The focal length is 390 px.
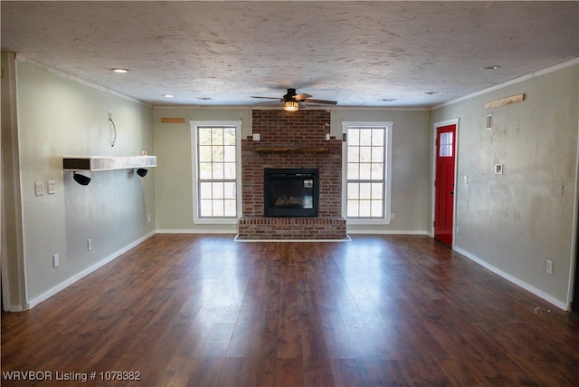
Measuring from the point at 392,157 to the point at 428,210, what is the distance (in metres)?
1.22

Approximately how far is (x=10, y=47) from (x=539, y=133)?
5116 millimetres

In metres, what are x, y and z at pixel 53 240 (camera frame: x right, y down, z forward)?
(-2.49, 0.50, 4.14)

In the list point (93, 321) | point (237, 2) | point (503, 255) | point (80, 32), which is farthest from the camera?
point (503, 255)

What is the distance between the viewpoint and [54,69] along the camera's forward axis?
4.11 meters

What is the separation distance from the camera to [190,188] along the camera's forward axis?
7.40 m

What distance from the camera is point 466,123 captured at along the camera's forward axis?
590 cm

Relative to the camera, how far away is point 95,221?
16.6 ft

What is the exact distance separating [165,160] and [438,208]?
5.07m

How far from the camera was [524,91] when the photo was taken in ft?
14.5

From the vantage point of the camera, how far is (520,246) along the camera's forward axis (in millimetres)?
4477

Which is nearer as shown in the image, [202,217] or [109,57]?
[109,57]

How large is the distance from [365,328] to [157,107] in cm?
569

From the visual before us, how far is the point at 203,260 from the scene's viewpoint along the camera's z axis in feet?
18.2

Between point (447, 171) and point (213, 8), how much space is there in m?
5.28

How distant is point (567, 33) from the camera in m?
2.84

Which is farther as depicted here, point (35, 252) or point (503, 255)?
point (503, 255)

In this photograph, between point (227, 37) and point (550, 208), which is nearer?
point (227, 37)

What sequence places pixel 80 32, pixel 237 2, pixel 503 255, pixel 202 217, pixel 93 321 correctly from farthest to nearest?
pixel 202 217 > pixel 503 255 > pixel 93 321 > pixel 80 32 > pixel 237 2

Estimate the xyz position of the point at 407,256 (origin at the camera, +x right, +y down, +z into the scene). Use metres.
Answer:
(1.74, 0.94, 5.79)

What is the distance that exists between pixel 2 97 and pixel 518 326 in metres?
4.93

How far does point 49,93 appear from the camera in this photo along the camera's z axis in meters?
4.07

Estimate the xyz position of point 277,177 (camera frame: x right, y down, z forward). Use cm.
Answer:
(-23, -31, 734)
